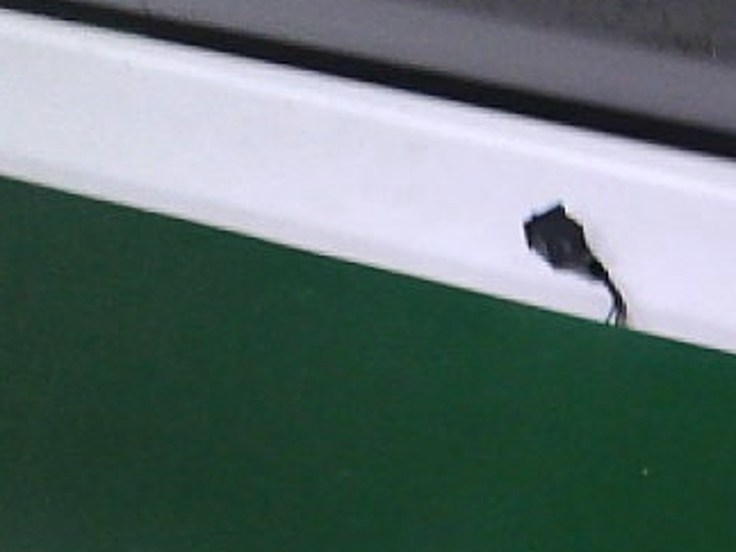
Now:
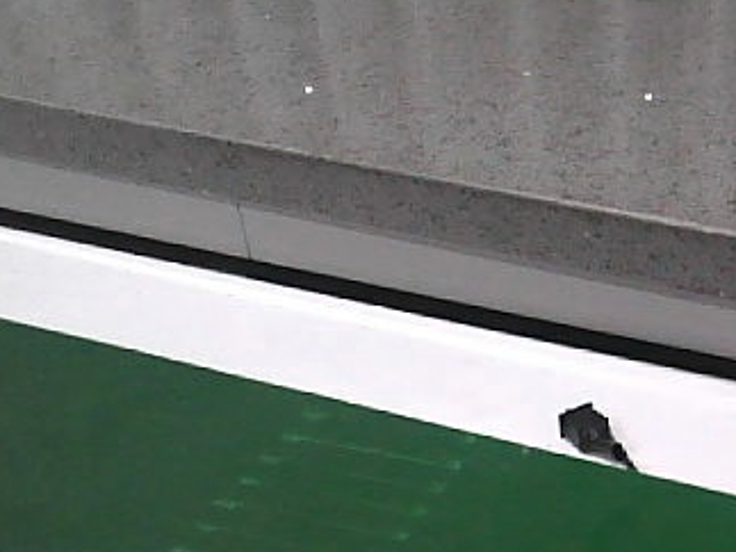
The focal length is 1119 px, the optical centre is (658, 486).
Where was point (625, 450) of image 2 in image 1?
[606, 268]
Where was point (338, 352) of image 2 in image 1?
[259, 137]
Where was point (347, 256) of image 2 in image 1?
[258, 9]
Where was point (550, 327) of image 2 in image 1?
[506, 94]
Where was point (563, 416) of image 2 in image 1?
[529, 224]
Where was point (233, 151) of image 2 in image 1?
out of view
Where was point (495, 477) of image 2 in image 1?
[441, 337]
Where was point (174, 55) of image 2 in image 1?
out of view
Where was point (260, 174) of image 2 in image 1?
out of view
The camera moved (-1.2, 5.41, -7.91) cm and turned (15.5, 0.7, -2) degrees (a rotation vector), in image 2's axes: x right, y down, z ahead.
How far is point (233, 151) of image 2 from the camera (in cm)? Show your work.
Same point in image 1: out of view, so can't triangulate
Estimated depth ≈ 65.1 cm
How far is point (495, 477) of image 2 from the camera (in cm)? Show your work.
Same point in image 1: (441, 337)
Lens distortion: small
Corrected for the turn = (441, 337) rotated by (-15.5, -0.7, 2) degrees = (427, 634)
Disparity in y = 634 - 477 = 157 px
Pixels from centre = 634 - 486 = 148 px
Depth = (focal length * move down - pixels from centre * move ahead) / disparity = (1119 * 5.41 - 148 * (-7.91)) / 157 = (6053.79 - (-1170.68)) / 157 = 7224.47 / 157 = 46.0 cm
